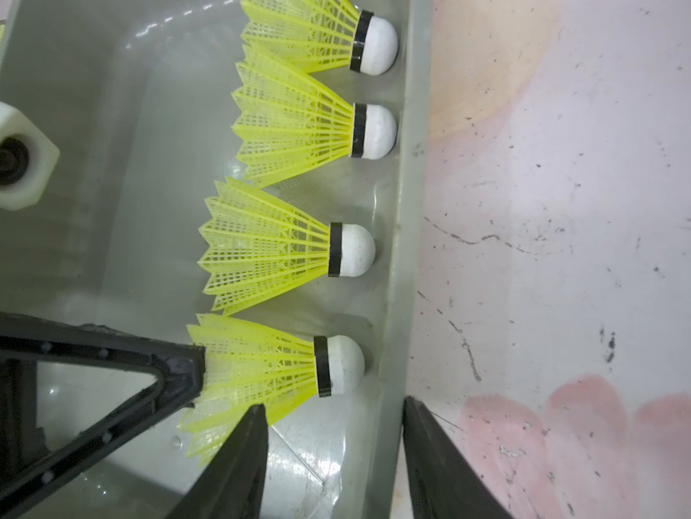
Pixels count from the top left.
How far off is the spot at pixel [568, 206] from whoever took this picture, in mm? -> around 147 mm
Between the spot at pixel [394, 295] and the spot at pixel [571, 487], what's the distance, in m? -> around 0.12 m
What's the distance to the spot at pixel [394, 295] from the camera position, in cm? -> around 10 cm
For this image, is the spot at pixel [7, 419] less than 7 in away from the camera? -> yes
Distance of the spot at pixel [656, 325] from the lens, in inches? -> around 5 in
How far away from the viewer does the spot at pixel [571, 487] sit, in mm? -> around 134 mm
